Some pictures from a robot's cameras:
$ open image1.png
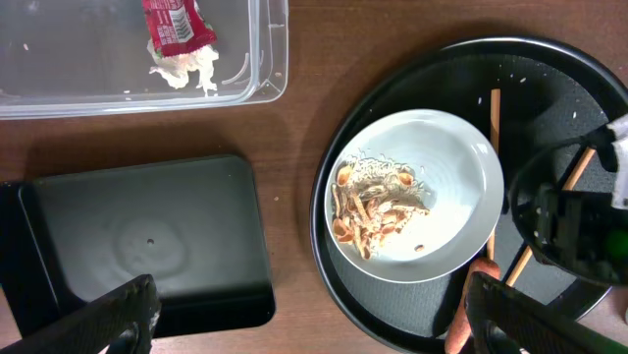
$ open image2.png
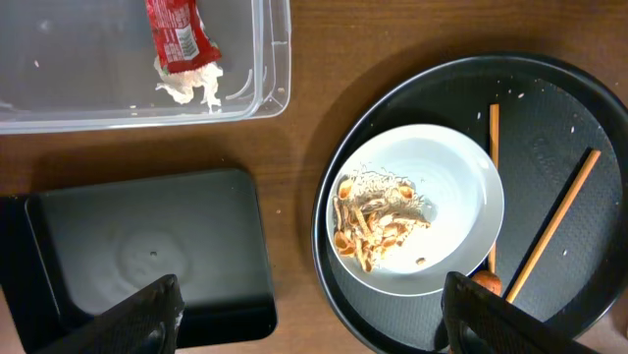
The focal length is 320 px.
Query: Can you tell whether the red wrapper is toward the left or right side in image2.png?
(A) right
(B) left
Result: B
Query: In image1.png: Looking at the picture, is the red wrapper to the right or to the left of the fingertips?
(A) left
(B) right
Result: A
